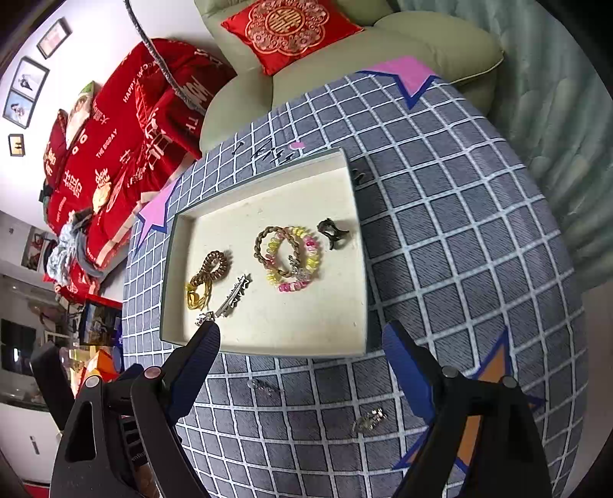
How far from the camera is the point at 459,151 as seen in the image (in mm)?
204

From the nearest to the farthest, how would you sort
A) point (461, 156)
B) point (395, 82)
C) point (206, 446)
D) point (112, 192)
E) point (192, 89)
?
point (461, 156) < point (206, 446) < point (395, 82) < point (192, 89) < point (112, 192)

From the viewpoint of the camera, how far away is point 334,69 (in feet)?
1.623

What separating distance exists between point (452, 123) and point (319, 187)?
0.640 feet

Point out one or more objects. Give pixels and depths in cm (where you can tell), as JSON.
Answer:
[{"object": "clear clip", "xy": [264, 386]}, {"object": "metal clip", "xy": [368, 418], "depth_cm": 17.8}]

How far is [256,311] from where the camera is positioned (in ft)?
0.861

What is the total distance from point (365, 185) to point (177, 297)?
0.309 metres

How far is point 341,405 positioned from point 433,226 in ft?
0.638

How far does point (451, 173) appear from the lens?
8.02 inches

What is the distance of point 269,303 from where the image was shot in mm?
257

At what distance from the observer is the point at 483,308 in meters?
0.161

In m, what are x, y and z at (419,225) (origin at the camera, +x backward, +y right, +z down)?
(-0.208, 0.116, -0.036)

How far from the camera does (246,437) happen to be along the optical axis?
225mm

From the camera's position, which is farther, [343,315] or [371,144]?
[371,144]

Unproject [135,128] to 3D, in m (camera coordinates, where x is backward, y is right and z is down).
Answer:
(-1.029, -1.027, -0.830)

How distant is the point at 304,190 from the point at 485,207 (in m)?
0.211

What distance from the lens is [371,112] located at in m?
0.272

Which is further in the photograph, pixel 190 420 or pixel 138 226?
pixel 138 226
